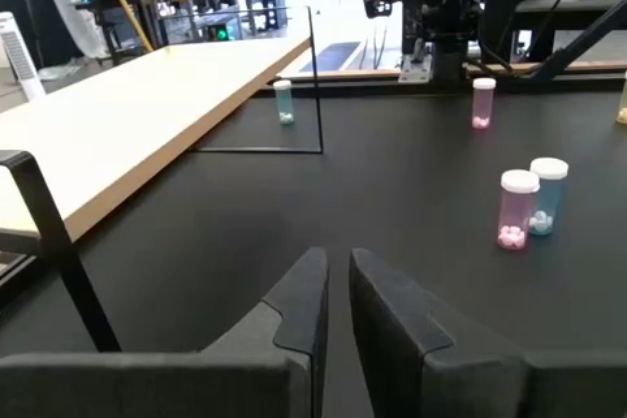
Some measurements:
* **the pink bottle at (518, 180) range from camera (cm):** 32.5
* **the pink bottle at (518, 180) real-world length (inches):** 2.7
